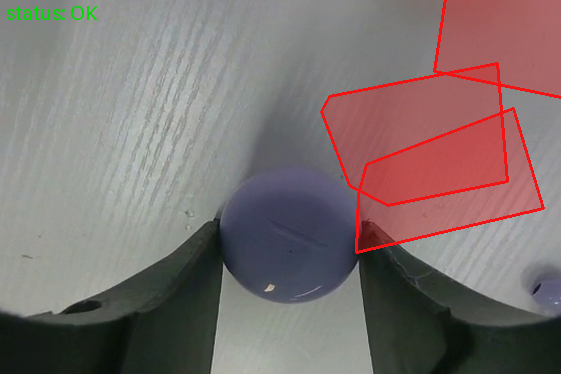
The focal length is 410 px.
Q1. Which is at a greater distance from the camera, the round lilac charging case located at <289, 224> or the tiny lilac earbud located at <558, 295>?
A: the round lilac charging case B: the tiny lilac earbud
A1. B

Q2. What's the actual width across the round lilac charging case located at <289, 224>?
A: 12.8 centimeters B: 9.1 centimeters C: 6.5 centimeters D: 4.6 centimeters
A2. D

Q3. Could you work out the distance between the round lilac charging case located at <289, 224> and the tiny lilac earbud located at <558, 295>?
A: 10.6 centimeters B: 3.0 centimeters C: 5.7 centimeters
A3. A

